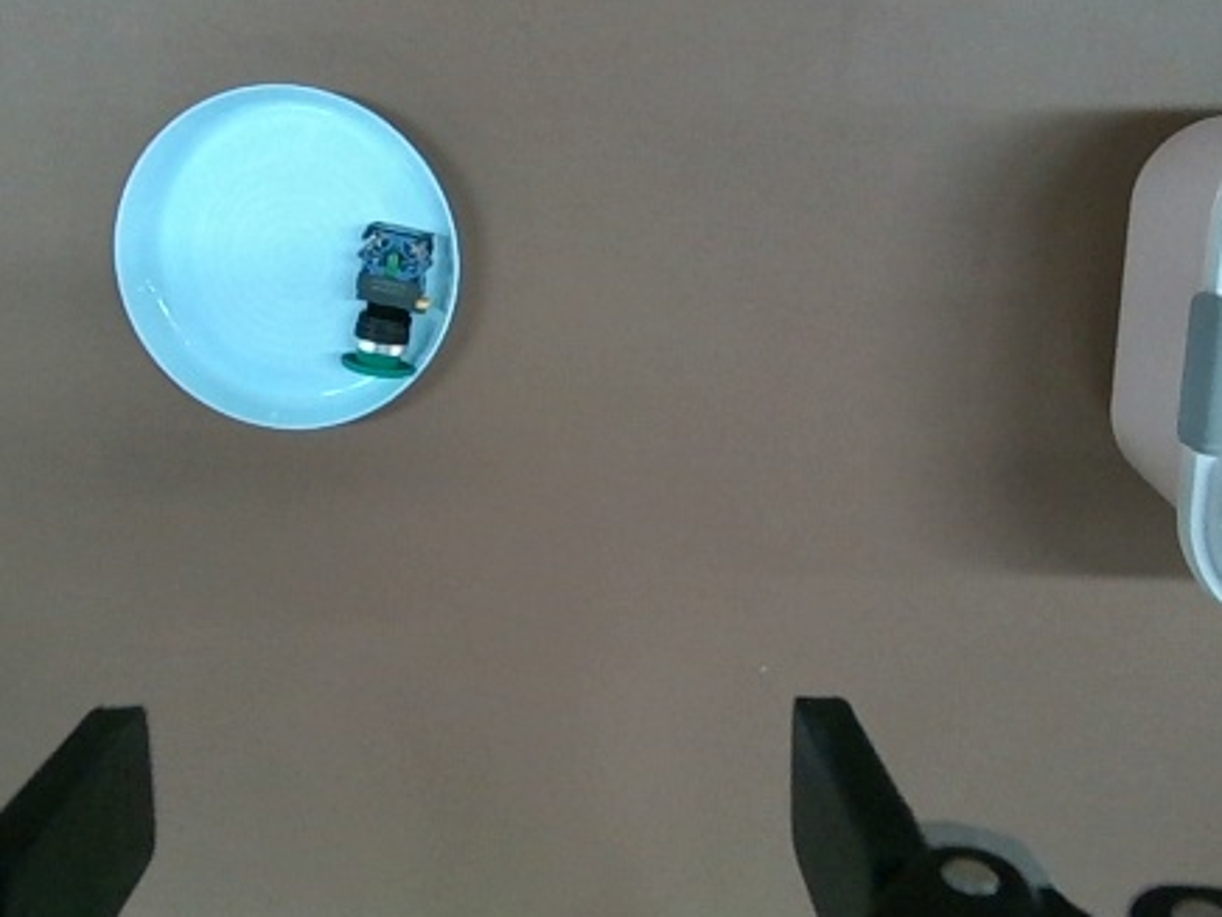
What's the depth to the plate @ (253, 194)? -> Approximately 0.58 meters.
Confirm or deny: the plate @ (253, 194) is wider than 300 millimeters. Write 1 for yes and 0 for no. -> 0
